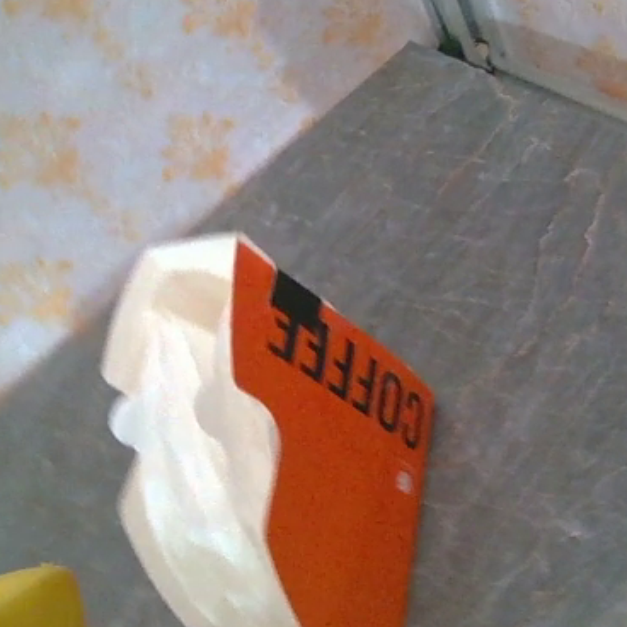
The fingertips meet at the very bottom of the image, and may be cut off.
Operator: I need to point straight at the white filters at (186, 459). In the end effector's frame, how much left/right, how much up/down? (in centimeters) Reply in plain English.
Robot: The sideways and vertical offset from the gripper's axis to the white filters at (186, 459) is 7.5 cm to the left and 5.5 cm down.
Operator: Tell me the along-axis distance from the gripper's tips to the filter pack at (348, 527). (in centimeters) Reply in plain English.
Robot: The gripper's remaining advance to be level with the filter pack at (348, 527) is 11.4 cm.
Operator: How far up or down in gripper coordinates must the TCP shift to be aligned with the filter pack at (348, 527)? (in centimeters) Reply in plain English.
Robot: In the gripper's own frame, the vertical correction needed to align with the filter pack at (348, 527) is 8.5 cm down.
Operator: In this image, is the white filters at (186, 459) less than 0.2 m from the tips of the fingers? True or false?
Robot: true
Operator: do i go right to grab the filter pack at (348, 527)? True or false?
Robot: false
